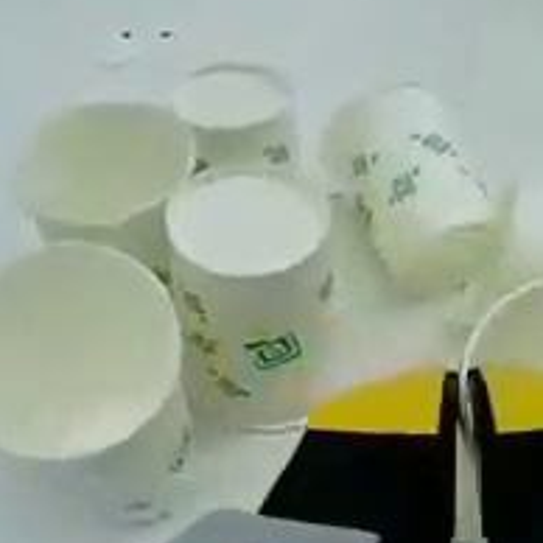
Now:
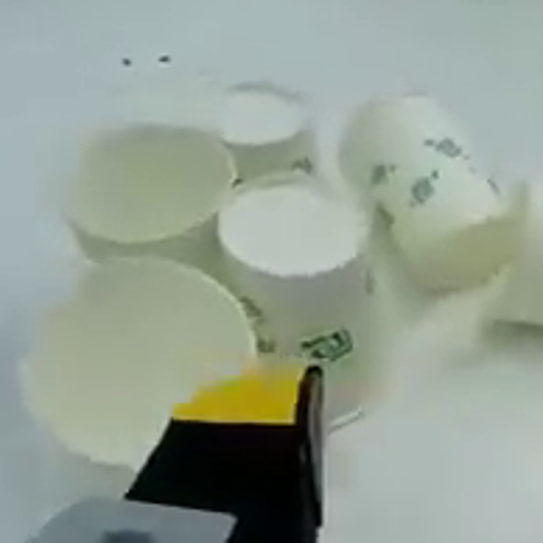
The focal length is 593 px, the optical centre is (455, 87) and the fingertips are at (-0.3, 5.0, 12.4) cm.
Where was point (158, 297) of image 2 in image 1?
[91, 286]
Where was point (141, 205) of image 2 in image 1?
[91, 188]
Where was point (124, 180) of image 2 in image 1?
[75, 161]
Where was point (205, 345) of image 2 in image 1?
[133, 344]
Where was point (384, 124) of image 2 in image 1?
[373, 114]
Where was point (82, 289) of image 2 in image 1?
[4, 274]
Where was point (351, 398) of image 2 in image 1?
[297, 407]
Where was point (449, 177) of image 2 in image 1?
[433, 175]
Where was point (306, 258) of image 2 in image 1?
[255, 256]
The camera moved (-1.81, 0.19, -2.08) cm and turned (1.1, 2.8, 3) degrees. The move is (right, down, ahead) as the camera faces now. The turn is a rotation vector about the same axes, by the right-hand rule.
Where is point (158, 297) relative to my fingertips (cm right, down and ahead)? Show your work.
In image 1: (91, 286)
Lens distortion: too large to triangulate
Depth ≈ 16.0 cm
Right of the camera ≈ -9.3 cm
Down from the camera ≈ 6.5 cm
Offset = (right, down, depth) - fingertips = (-9.3, 6.5, 16.0) - (-0.3, 5.0, 12.4) = (-9.0, 1.5, 3.6) cm
Is that point where the fingertips would close? no
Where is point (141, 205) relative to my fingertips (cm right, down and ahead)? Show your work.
In image 1: (91, 188)
Lens distortion: too large to triangulate
Depth ≈ 19.3 cm
Right of the camera ≈ -11.5 cm
Down from the camera ≈ 4.3 cm
Offset = (right, down, depth) - fingertips = (-11.5, 4.3, 19.3) - (-0.3, 5.0, 12.4) = (-11.2, -0.7, 6.9) cm
Is that point where the fingertips would close? no
